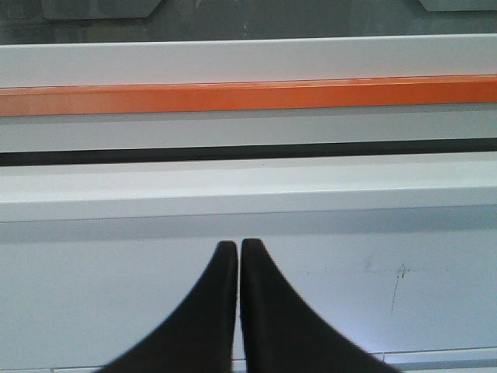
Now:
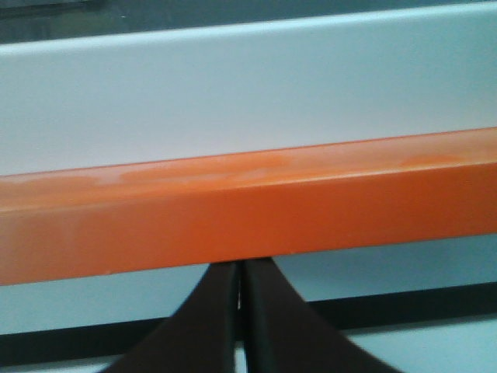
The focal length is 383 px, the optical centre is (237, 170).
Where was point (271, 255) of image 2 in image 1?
on the gripper
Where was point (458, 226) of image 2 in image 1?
[317, 101]
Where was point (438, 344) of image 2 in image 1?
[321, 160]
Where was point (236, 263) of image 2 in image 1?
on the gripper
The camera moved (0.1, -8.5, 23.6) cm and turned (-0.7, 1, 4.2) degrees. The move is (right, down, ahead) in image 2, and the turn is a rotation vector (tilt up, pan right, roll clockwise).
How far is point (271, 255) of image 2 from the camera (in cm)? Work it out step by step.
Match in image 1: it moves with the camera, so can't triangulate
Depth ≈ 10.1 cm
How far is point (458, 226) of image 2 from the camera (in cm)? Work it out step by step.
Match in image 1: (317, 101)
Lens distortion: small
Corrected for the turn = (317, 101) rotated by (0.7, -1, -4.2) degrees = (305, 91)
Shift in x = 305 - 458 = -153 px
Pixels from centre = 305 - 237 = 68 px
Depth = (focal length · move right - pixels from centre · move ahead) / shift = (383 · 0.1 - 68 · 23.6) / (-153) = (38.3 - 1604.8) / (-153) = -1566.5 / (-153) = 10.2 cm
